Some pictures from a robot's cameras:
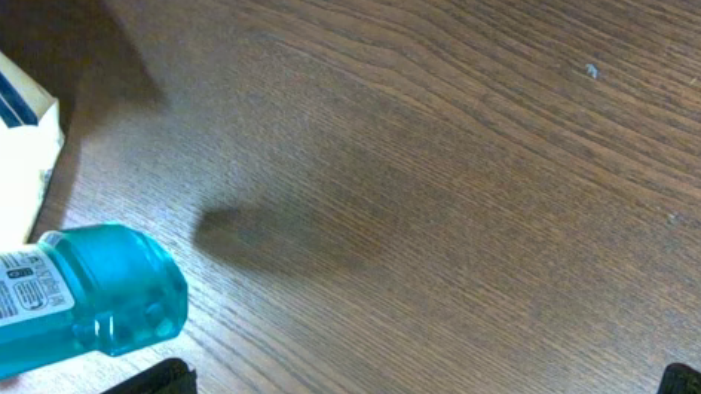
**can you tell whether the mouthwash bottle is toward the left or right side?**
Left.

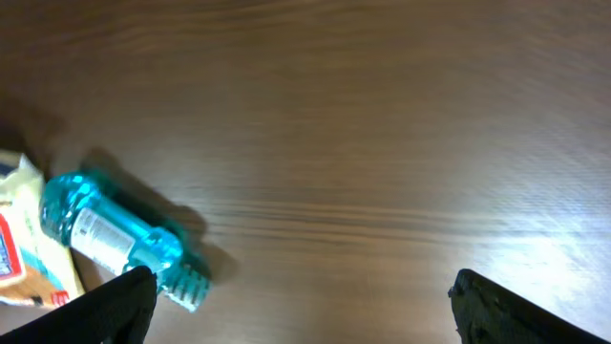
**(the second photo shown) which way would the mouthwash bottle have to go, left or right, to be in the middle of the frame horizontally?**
Right.

